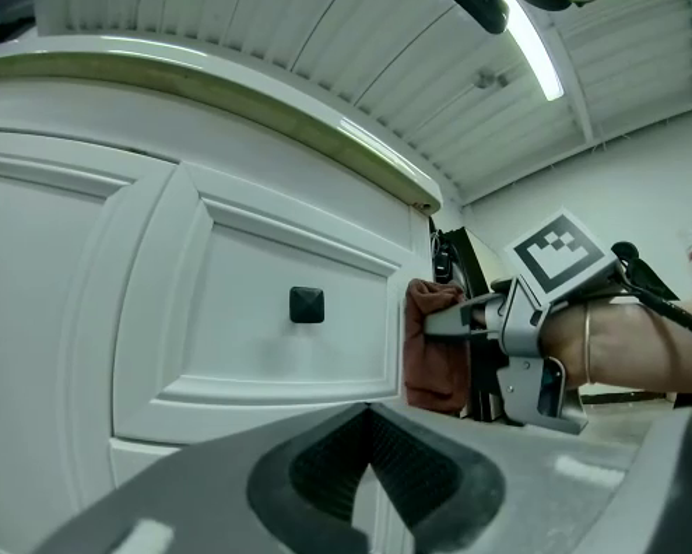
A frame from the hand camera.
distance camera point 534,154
Roughly 182.5 centimetres.

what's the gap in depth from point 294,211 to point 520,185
Roughly 190.0 centimetres.

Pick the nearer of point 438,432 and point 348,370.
Point 438,432.

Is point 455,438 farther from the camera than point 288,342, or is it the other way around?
Point 288,342.

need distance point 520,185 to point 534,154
Roughly 43.1 centimetres.

